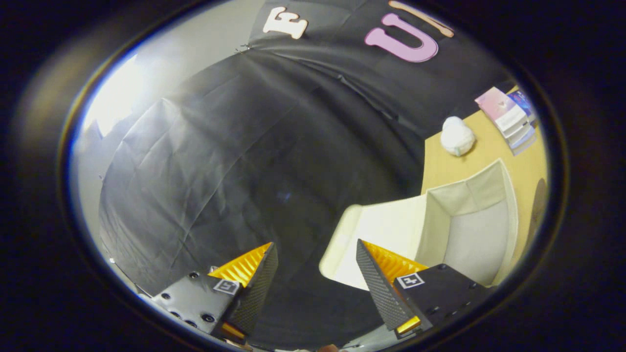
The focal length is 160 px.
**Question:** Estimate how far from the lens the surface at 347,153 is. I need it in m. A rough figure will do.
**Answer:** 0.61 m

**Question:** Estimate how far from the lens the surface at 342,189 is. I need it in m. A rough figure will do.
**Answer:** 0.57 m

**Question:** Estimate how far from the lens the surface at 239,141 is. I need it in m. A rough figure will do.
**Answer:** 0.51 m

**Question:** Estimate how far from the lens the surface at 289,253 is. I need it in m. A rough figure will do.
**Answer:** 0.46 m

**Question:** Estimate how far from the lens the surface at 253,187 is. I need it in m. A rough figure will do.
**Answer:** 0.49 m

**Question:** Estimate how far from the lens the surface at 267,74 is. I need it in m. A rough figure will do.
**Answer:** 0.60 m

